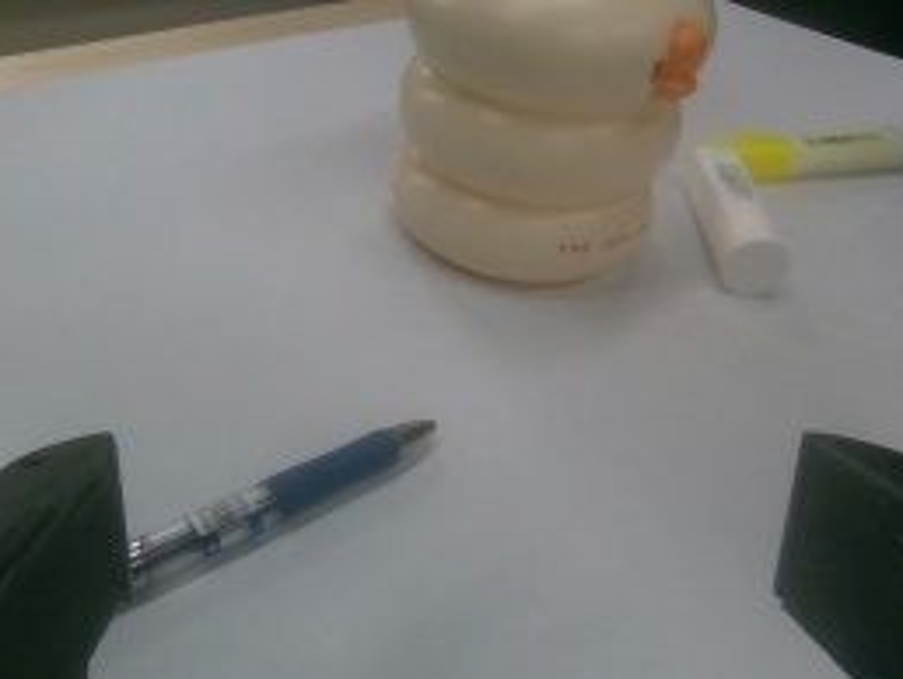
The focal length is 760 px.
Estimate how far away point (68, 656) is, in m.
0.076
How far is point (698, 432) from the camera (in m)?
0.238
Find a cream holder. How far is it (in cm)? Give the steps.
Position in the image: (530, 148)
Endpoints: (404, 143), (677, 143)
Size in the image = 677 - 404 = 273 px
Actual size ~ 9.5 cm
Depth = focal length * actual size / size in the image = 760 * 9.5 / 273 = 26.4 cm
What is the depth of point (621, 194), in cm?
26.1
